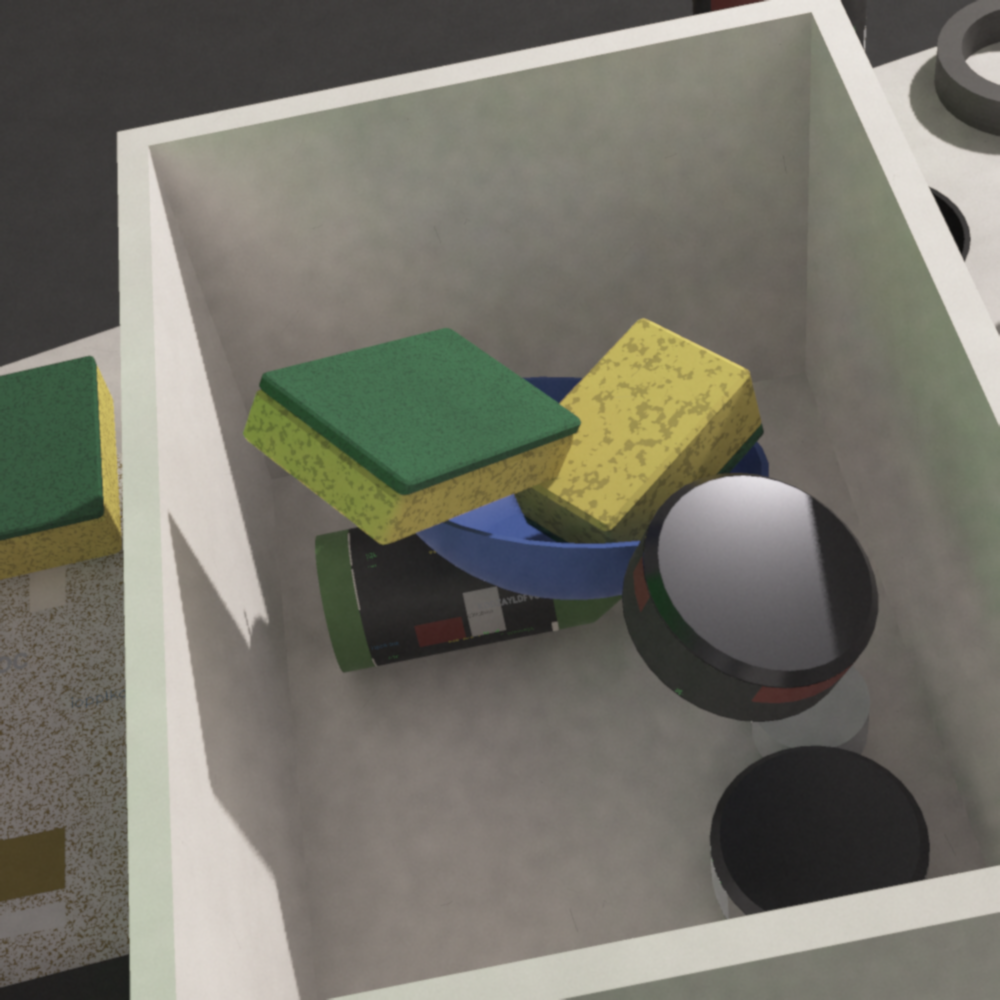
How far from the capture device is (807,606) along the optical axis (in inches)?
22.87

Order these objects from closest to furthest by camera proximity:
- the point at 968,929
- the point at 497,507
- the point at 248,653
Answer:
the point at 968,929, the point at 248,653, the point at 497,507

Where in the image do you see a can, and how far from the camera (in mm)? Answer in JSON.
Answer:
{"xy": [749, 597], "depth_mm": 578}

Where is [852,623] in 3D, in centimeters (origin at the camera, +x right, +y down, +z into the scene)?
(12.0, 4.2, 58.1)

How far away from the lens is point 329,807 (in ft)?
2.436

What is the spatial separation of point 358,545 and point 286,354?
10.7cm

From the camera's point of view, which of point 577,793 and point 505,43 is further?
point 505,43

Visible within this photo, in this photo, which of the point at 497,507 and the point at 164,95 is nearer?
the point at 497,507

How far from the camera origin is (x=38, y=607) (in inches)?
32.88

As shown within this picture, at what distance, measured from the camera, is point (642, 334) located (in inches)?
26.61

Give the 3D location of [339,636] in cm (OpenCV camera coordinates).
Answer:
(-7.0, 5.9, 74.2)

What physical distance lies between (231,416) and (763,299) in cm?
25.8

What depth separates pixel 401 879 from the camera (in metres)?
0.717

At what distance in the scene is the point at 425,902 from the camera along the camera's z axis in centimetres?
70.9

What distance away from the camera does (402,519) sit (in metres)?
0.562

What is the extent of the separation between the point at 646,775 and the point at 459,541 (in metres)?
0.161

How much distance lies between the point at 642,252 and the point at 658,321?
0.047 m

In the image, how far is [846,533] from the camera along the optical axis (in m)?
0.601
